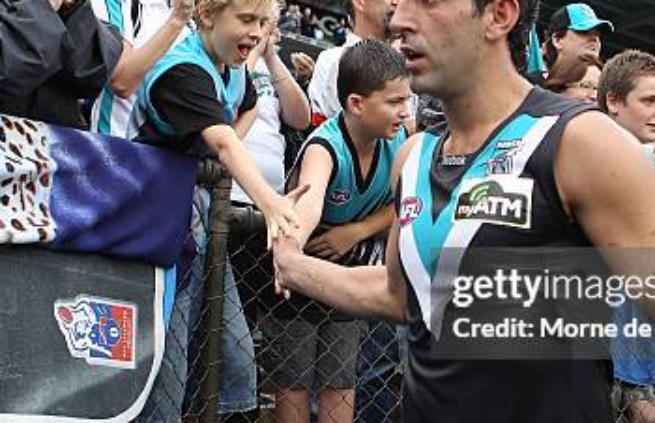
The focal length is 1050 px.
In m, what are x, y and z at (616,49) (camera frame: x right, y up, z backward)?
(9.43, 5.28, -33.95)

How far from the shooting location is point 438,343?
7.30 ft

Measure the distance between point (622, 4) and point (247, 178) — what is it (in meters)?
29.9

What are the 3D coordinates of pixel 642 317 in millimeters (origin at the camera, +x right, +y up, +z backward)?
(752, -252, -2503)

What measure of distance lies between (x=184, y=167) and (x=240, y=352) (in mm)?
774

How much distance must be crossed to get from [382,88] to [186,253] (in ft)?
3.27

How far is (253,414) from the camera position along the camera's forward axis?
4.87 m

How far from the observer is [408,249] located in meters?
2.27

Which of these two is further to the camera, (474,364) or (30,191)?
(30,191)

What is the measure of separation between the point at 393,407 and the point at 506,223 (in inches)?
102

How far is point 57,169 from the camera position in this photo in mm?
3458

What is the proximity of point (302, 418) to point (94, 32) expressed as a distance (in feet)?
5.75

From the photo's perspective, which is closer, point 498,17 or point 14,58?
point 498,17

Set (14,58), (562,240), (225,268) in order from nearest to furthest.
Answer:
(562,240), (14,58), (225,268)

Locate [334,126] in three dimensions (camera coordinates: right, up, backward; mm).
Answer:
(26, 343, -4206)

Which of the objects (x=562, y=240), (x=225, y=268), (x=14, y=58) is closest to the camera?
(x=562, y=240)

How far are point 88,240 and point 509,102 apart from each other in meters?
1.79

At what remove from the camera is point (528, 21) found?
236cm

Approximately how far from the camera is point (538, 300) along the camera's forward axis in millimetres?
2094

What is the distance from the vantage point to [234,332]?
13.5 ft

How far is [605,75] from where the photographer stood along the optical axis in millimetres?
5228

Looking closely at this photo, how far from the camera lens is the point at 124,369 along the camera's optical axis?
359cm
